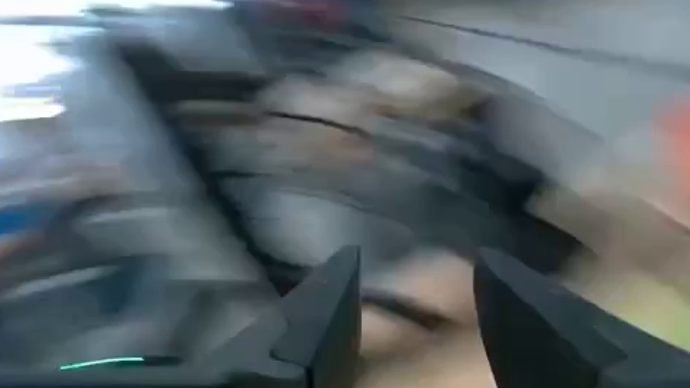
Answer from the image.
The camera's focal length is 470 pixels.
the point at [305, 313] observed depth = 0.07 m.
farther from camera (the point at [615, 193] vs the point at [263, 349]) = The point at [615, 193].
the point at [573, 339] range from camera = 0.07 m.
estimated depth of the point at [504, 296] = 0.09 m.
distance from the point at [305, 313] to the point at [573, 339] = 0.04 m.
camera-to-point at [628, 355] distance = 0.06 m.
